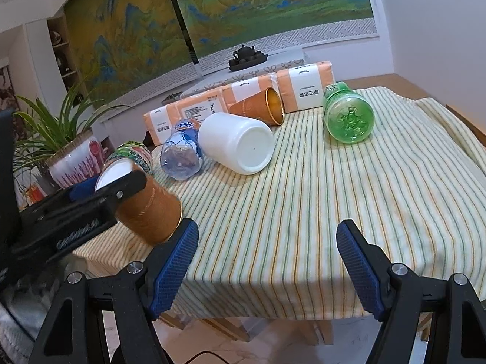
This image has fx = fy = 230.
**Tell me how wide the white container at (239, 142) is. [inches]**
2.6 in.

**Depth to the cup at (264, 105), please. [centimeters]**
37.9 cm.

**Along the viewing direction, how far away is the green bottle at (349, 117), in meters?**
0.276 m.

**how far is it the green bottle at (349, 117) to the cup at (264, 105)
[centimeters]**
15.4 cm.

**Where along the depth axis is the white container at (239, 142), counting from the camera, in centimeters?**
26.2 cm.

